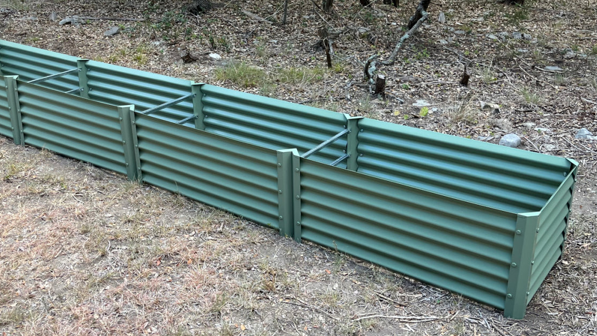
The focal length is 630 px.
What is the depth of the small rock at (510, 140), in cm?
669.3
